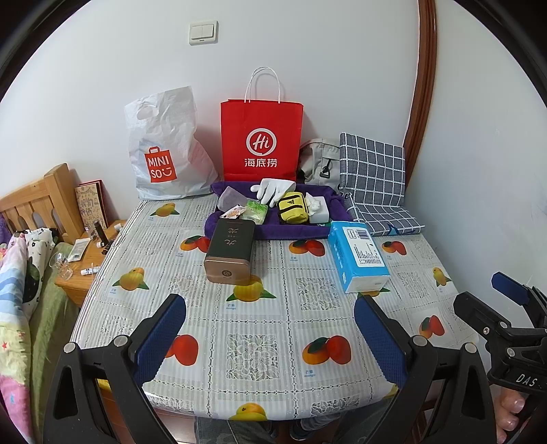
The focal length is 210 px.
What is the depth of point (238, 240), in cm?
38.2
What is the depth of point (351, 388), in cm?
24.2
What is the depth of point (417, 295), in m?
0.375
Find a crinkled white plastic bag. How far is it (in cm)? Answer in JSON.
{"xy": [166, 150], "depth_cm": 44.9}
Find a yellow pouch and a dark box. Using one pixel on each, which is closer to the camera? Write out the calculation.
Yellow pouch: pixel (292, 212), depth ≈ 50.3 cm
Dark box: pixel (231, 251), depth ≈ 36.0 cm
Comparison: 36.0 < 50.3
Answer: dark box
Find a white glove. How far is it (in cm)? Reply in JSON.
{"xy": [272, 190], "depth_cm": 57.1}
